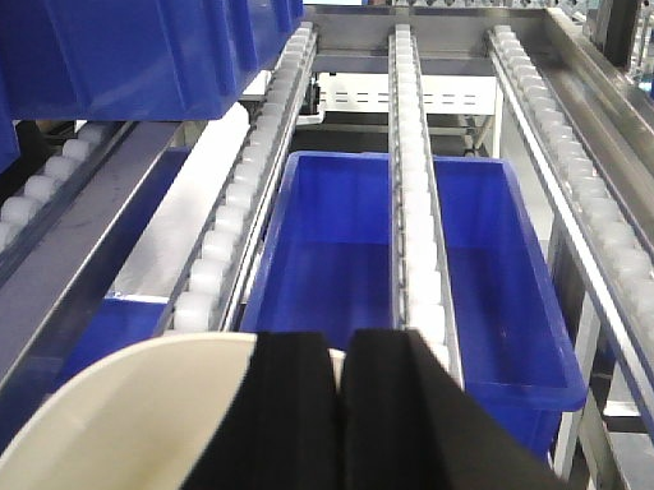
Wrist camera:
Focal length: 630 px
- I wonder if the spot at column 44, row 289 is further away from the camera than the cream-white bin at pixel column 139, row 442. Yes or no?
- Yes
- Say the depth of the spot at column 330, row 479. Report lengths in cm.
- Around 7.8 cm.
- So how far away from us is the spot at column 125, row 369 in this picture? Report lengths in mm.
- Around 237 mm.
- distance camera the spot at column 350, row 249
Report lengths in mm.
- It's about 1040 mm away.
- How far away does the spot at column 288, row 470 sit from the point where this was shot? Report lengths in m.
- 0.078 m, roughly.
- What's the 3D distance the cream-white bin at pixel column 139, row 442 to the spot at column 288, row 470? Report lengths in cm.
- About 20.7 cm apart.
